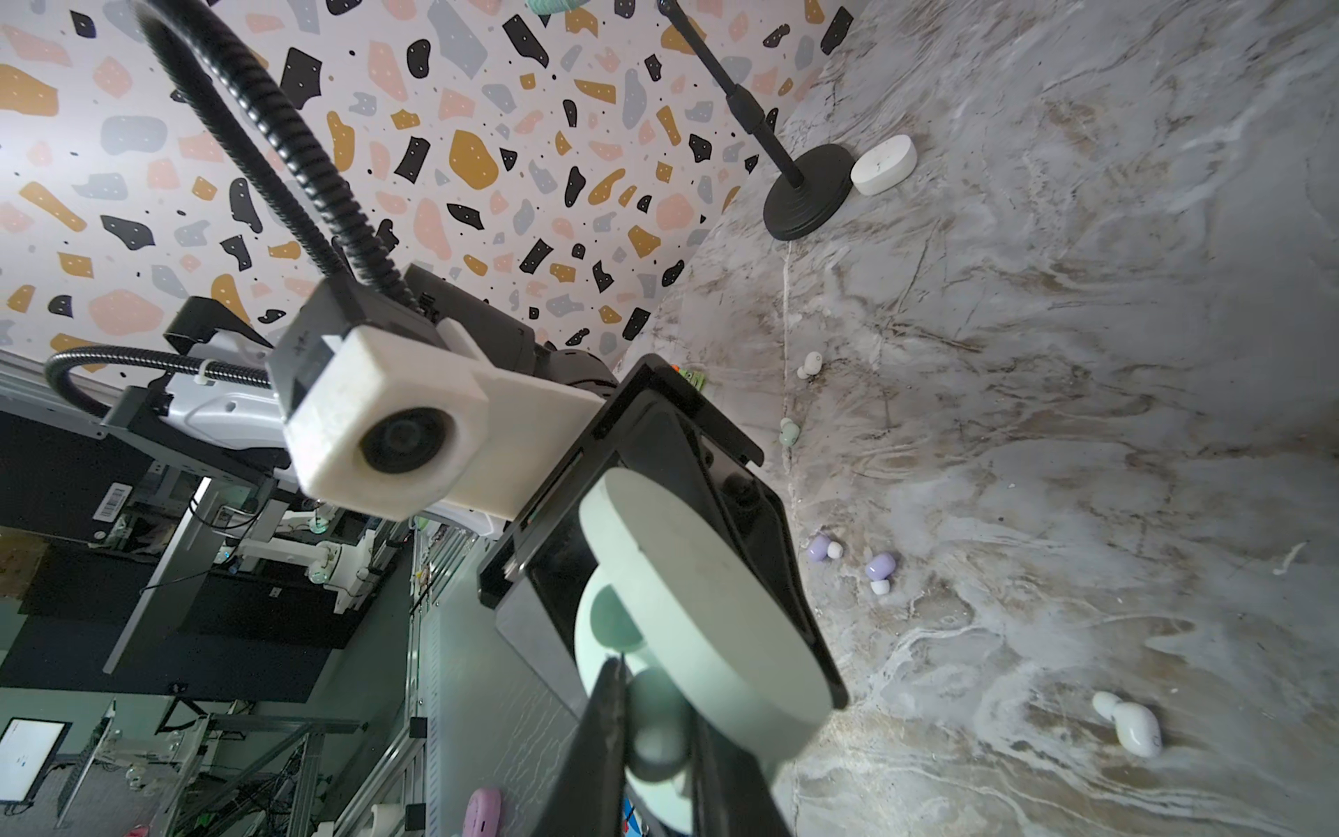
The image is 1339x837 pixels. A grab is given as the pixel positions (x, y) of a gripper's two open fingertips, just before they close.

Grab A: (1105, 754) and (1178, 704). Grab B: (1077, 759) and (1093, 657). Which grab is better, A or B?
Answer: A

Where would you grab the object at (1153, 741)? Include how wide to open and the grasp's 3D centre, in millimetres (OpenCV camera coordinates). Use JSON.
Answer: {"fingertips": [[1100, 643], [1166, 817]], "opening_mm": 68, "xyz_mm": [233, 143, 231]}

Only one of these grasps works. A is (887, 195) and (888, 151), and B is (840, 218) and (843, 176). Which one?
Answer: A

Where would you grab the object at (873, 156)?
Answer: [[851, 194], [930, 154]]

